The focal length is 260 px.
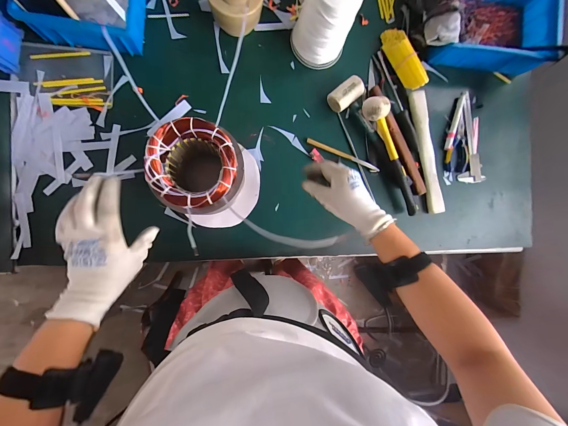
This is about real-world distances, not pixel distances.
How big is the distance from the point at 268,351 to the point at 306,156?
1.477 feet

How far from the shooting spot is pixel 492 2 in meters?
0.672

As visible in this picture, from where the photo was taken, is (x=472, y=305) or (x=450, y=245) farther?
(x=450, y=245)

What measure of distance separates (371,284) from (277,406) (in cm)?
24.8

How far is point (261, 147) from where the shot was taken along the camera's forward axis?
23.49 inches

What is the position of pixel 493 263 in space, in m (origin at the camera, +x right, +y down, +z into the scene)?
(0.942, 0.228, 1.161)

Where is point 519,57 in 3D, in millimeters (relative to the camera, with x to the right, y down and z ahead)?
(576, -381, 633)

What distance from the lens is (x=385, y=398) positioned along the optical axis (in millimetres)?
195

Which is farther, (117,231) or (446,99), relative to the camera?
(446,99)

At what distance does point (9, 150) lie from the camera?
1.701 ft

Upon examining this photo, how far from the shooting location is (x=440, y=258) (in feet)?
3.310

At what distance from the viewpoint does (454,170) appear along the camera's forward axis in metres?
0.670

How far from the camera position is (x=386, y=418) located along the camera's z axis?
0.179m

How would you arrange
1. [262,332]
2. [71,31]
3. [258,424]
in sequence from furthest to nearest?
[71,31]
[262,332]
[258,424]

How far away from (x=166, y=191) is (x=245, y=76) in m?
0.358

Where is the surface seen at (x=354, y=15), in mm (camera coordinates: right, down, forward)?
(138, -388, 508)

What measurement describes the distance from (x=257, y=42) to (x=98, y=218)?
0.514 m

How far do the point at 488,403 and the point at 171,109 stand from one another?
689mm

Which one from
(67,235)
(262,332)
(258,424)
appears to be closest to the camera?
(258,424)

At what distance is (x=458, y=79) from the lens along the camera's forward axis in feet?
2.278

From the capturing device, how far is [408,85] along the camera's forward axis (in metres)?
0.621

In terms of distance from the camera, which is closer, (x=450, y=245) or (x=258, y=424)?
(x=258, y=424)

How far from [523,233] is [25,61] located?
1243mm
